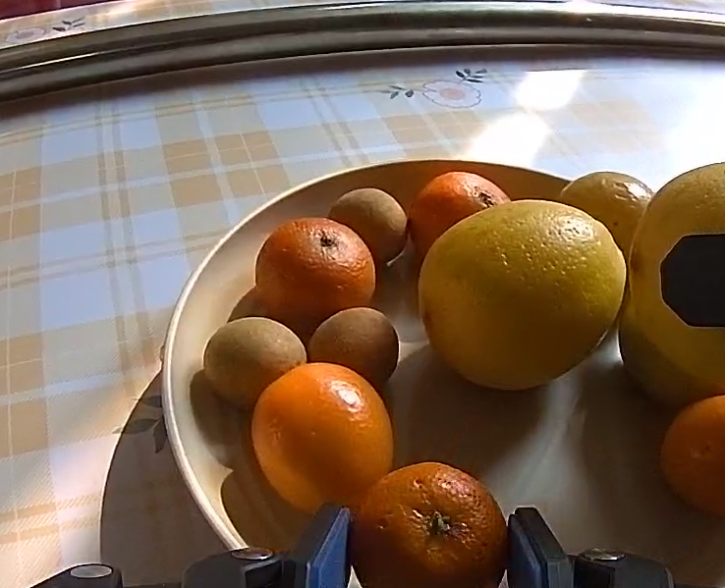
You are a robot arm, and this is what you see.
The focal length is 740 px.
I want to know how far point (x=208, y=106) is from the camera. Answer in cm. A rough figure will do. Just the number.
34

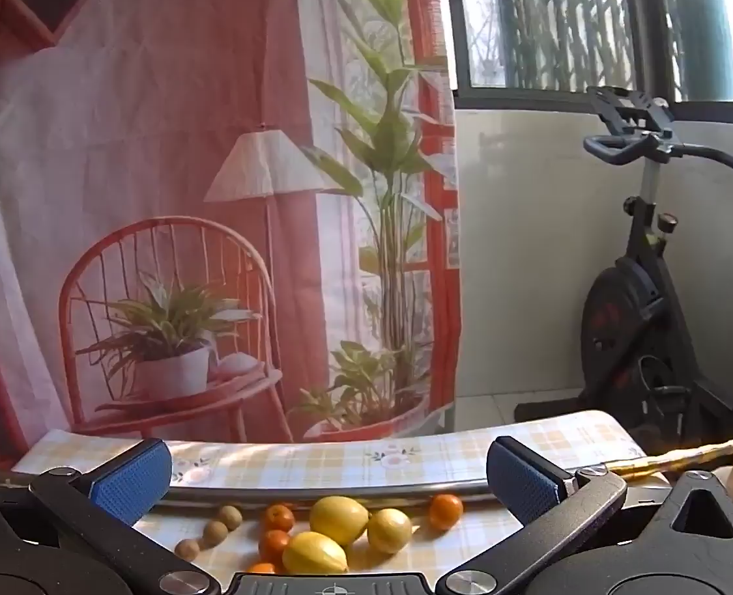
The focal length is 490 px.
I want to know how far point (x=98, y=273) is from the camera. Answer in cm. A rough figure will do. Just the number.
71

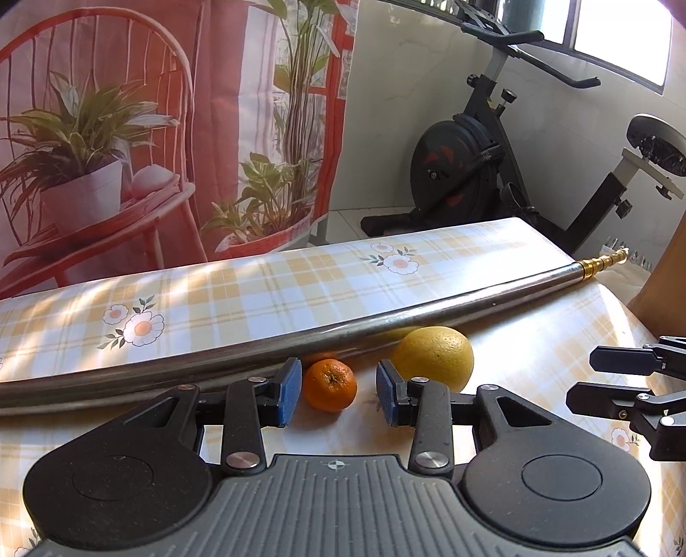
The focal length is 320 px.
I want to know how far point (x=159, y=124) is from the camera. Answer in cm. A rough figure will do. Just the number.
40

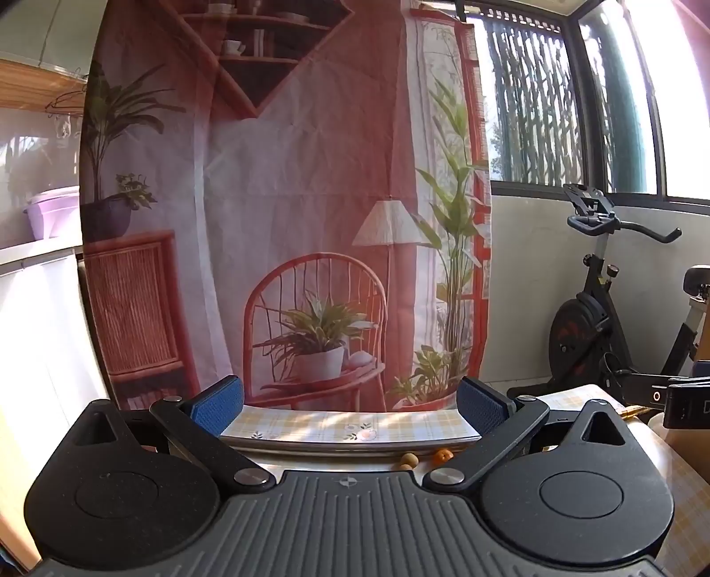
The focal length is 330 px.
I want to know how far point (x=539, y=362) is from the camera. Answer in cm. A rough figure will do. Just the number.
156

